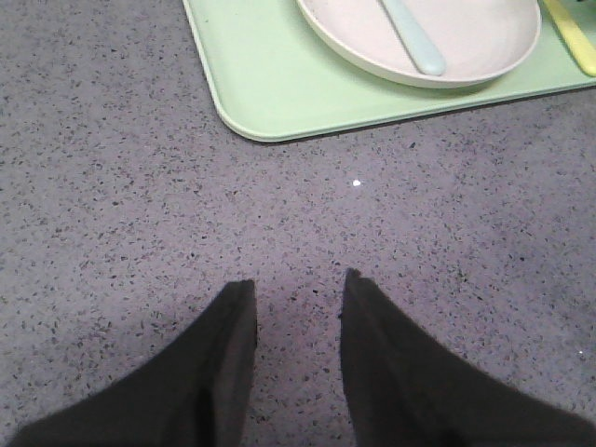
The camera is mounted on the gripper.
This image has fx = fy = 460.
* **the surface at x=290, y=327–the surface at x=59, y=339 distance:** 113 millimetres
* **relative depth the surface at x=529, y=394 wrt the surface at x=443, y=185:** -58 millimetres
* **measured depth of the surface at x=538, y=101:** 354 millimetres
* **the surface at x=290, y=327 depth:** 243 millimetres
